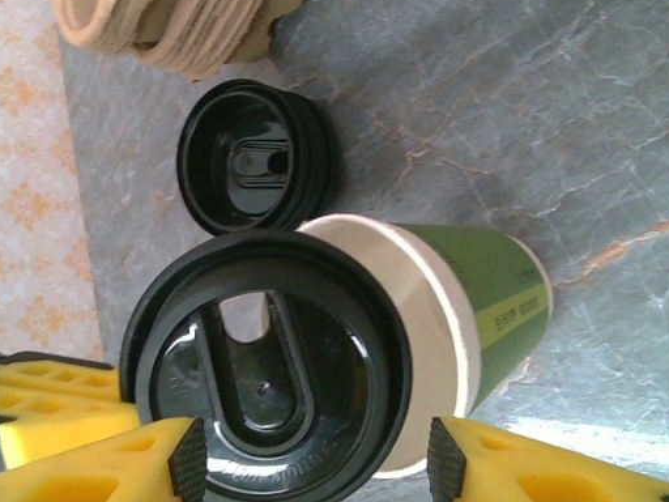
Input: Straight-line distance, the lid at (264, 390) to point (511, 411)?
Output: About 15 centimeters
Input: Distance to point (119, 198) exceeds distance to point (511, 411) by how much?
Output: About 26 centimeters
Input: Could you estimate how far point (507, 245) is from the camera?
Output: About 22 centimeters
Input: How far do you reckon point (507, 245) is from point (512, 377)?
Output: About 7 centimeters
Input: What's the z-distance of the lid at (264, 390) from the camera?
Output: About 15 centimeters
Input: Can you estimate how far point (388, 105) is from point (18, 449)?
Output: About 23 centimeters
